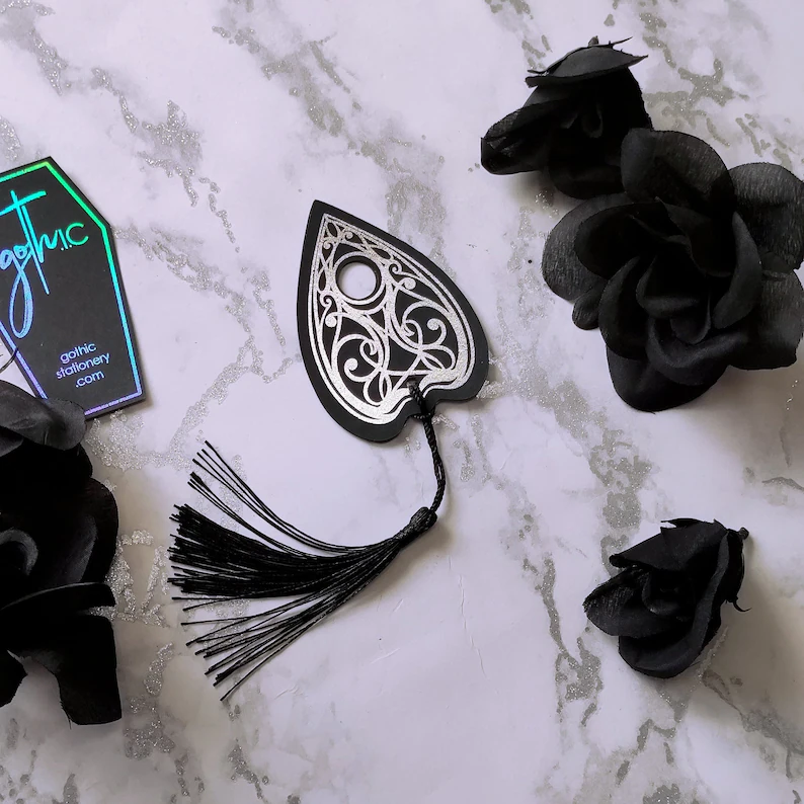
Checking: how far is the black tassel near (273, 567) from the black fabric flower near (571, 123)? approximately 149 millimeters
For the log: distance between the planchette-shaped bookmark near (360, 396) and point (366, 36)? approximately 112 millimeters
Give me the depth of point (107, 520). approximately 328 millimeters
